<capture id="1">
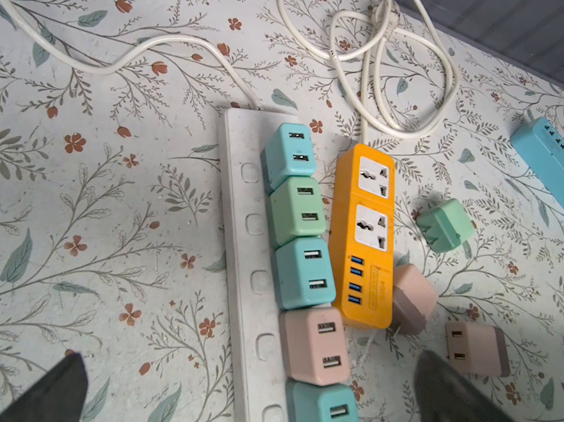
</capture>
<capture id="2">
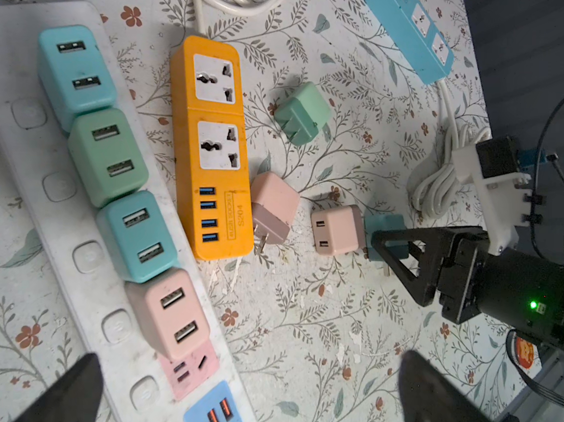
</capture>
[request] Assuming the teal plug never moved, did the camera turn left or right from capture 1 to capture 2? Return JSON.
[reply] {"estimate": "right"}
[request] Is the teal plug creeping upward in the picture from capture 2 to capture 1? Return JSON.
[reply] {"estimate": "no"}
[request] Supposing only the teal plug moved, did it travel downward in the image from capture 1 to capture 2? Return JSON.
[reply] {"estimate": "no"}
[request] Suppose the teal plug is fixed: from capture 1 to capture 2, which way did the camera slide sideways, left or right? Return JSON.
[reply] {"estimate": "right"}
